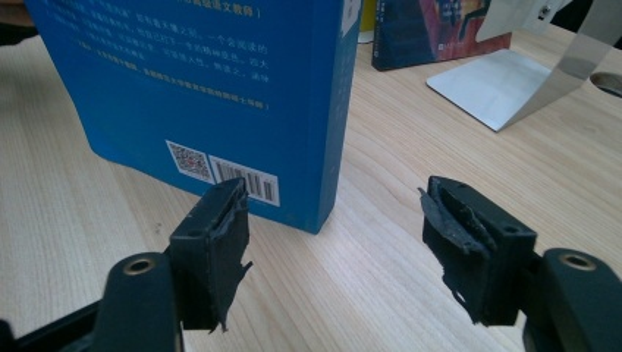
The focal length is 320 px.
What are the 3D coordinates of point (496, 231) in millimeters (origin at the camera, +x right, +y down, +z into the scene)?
(41, 12, 69)

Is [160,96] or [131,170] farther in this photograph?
[131,170]

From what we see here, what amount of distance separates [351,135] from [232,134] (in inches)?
4.56

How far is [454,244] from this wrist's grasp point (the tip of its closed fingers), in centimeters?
4.4

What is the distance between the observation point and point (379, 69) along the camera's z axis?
31.3 centimetres

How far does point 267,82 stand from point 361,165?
0.115 metres

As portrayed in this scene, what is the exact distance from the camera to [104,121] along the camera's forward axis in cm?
19.9

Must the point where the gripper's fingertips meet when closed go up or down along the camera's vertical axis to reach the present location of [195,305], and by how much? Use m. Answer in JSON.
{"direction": "down", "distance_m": 0.022}

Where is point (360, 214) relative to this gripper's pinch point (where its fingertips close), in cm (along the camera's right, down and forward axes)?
(2.3, 1.8, 9.1)

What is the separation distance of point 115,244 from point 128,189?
0.040m

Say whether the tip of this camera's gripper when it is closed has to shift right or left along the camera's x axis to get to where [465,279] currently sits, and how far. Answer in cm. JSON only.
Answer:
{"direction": "right", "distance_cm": 2.9}

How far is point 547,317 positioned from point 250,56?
12.4 centimetres

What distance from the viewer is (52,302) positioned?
0.161 meters

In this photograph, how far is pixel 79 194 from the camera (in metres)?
0.205

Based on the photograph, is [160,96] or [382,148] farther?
[382,148]

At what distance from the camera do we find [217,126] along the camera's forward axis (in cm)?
16.1

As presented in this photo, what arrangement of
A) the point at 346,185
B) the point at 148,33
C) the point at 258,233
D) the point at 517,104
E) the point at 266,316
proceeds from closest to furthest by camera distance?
the point at 148,33, the point at 266,316, the point at 258,233, the point at 346,185, the point at 517,104

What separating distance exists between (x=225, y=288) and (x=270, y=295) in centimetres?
9.9

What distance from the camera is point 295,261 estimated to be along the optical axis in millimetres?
181

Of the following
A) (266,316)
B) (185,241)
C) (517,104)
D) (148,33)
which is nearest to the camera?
(185,241)

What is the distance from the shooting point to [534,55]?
349mm

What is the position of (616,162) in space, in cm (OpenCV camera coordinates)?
(23.4, -1.1, 24.2)

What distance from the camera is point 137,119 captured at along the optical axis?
0.184 meters

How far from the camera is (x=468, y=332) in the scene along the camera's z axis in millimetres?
159

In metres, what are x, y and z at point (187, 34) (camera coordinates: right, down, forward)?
(-0.052, -0.060, 0.133)

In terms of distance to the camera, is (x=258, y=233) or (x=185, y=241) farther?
(x=258, y=233)

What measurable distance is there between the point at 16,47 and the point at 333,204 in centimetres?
36.3
